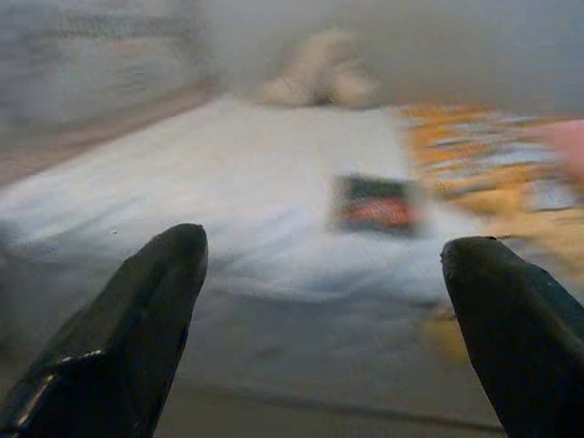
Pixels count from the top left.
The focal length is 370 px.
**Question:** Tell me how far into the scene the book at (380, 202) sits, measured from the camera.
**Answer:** Roughly 70.6 cm

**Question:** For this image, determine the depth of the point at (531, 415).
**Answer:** Roughly 6.7 cm

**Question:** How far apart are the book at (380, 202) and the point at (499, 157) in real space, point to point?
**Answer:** Roughly 52.5 cm

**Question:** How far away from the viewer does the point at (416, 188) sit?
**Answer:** Roughly 78.2 cm

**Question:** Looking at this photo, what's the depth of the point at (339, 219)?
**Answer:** Roughly 66.0 cm

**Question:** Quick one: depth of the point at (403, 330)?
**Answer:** Roughly 59.4 cm

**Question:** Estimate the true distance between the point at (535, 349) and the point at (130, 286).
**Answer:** Roughly 7.3 cm

